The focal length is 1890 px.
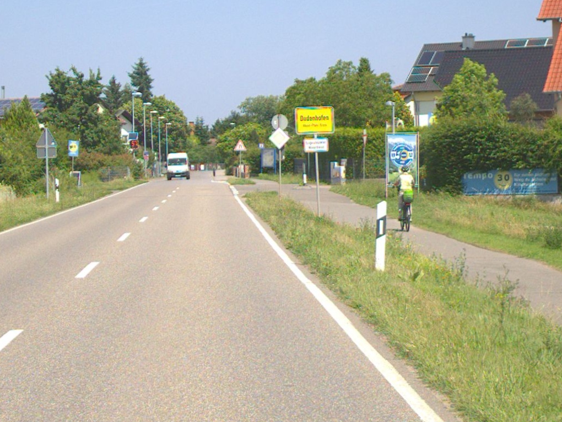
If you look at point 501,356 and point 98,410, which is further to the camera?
point 501,356

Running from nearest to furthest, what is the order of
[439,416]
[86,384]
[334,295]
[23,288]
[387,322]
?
[439,416] → [86,384] → [387,322] → [334,295] → [23,288]

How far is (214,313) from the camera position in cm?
1880

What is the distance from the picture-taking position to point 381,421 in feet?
36.5

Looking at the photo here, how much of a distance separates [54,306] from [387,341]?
15.9ft

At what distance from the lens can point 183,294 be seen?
21264 millimetres

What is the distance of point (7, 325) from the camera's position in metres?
17.6

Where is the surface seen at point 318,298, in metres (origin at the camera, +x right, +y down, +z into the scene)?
(0.42, 0.95, 20.93)

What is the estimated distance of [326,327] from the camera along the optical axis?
17.3 m

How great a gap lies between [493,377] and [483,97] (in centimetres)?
6635

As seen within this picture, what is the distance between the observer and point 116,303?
19.9 meters

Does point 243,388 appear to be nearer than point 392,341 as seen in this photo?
Yes

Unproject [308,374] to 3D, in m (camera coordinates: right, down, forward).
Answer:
(0.19, 1.16, 13.45)

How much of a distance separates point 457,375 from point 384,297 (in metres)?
6.51

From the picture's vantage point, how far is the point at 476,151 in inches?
3002

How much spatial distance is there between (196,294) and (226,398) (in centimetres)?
929

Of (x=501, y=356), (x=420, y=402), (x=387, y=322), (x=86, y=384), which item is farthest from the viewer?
(x=387, y=322)

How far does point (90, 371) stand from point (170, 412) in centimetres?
240

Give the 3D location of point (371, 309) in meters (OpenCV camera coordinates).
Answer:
(0.91, 0.99, 19.24)

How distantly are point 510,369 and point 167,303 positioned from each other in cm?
743

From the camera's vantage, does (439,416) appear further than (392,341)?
No

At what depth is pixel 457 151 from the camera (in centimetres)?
7727

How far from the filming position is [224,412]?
11.4 metres
